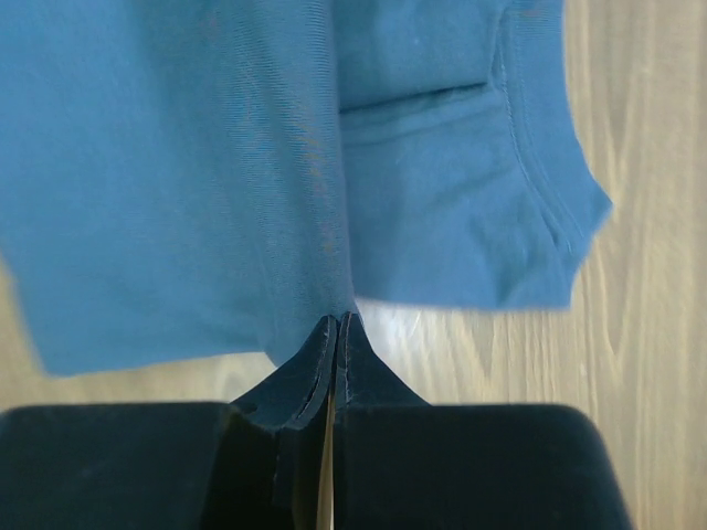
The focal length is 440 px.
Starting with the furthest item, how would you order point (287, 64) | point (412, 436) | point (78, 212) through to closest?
point (78, 212) → point (287, 64) → point (412, 436)

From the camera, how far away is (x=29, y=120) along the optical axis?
0.615 ft

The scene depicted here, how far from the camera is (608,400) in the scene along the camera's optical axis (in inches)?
9.57

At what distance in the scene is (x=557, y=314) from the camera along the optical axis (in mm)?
229

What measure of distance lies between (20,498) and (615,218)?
0.247 metres

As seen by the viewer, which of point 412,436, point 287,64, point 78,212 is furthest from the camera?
point 78,212

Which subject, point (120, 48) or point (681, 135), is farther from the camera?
point (681, 135)

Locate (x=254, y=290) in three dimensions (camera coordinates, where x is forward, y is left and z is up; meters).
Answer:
(0.207, 0.048, -0.011)

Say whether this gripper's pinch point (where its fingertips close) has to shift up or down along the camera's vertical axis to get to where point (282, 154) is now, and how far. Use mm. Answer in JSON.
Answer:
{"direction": "up", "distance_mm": 66}

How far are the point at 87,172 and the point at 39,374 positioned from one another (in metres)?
0.109

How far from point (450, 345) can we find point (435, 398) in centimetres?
3.1

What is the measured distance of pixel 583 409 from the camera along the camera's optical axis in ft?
0.799

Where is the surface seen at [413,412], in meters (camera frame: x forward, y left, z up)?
(0.033, -0.004, -0.011)

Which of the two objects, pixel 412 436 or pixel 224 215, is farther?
pixel 224 215

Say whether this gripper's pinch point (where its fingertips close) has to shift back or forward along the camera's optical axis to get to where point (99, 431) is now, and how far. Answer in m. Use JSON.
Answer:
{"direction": "back", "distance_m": 0.116}

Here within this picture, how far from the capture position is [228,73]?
0.577 ft

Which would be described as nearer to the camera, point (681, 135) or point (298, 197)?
point (298, 197)

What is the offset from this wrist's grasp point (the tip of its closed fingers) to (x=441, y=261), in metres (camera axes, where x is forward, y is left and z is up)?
(0.066, -0.047, 0.023)

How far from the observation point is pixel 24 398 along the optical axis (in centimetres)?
22.2

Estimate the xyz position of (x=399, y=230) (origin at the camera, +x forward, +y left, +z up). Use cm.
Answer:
(21.1, -2.1, 1.8)

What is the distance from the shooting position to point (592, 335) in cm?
23.3

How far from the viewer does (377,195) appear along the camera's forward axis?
0.207 meters

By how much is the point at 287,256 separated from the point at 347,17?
104 millimetres

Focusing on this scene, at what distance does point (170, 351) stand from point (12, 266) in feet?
0.271

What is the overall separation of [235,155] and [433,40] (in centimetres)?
9.8

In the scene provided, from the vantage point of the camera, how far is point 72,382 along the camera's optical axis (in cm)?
22.2

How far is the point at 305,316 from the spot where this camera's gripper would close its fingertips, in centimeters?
4.0
